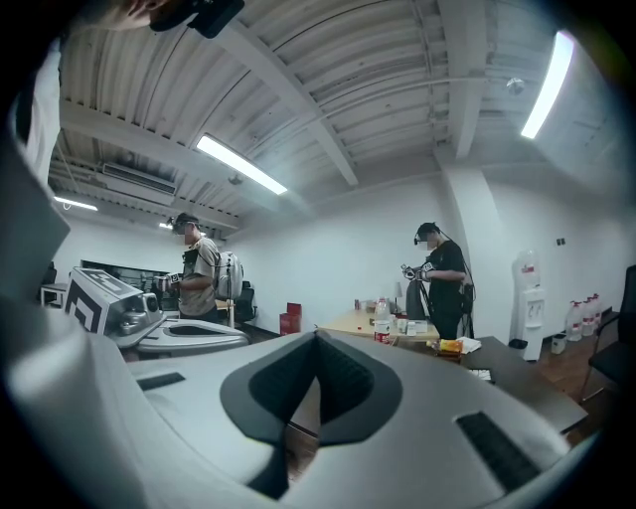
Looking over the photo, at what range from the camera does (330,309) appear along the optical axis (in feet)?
6.981

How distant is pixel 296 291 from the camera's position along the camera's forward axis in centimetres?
246.8

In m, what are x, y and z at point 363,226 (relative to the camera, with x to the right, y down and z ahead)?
(0.650, -0.369, 2.051)

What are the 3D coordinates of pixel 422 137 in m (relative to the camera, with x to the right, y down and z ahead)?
(1.340, -1.455, 1.389)

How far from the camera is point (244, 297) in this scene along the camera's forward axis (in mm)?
2890

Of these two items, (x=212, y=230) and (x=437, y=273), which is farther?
(x=212, y=230)

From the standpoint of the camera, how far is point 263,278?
2905 mm

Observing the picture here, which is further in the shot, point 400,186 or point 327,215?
point 327,215

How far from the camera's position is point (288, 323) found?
2.226m

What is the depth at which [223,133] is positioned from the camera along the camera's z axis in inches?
51.45

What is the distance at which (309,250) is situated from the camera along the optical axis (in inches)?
96.27

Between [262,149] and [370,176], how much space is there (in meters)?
1.514

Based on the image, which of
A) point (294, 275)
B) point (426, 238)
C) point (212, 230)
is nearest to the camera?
point (426, 238)

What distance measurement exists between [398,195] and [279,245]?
216.4 cm

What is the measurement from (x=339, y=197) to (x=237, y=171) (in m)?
1.484

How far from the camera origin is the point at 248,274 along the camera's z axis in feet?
10.388

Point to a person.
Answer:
(202, 278)

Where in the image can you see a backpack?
(230,274)

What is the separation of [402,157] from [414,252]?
4.455 ft
